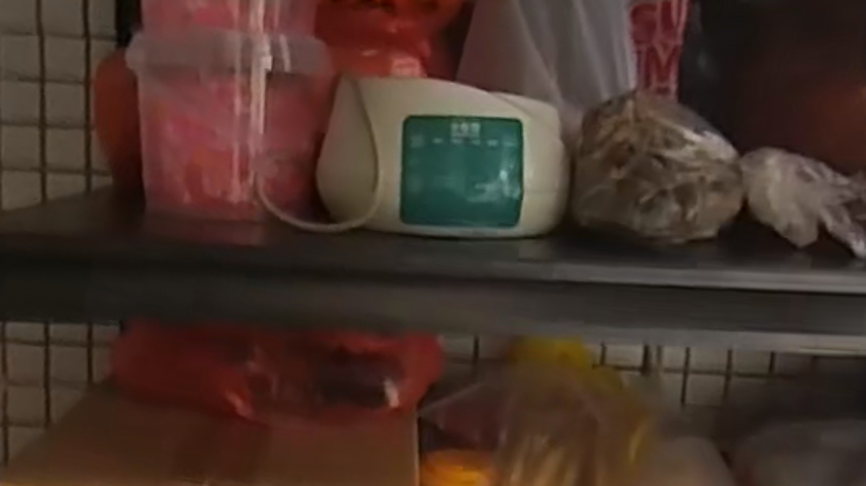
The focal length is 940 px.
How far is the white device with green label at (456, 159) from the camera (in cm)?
66.2
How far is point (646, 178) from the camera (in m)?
0.586
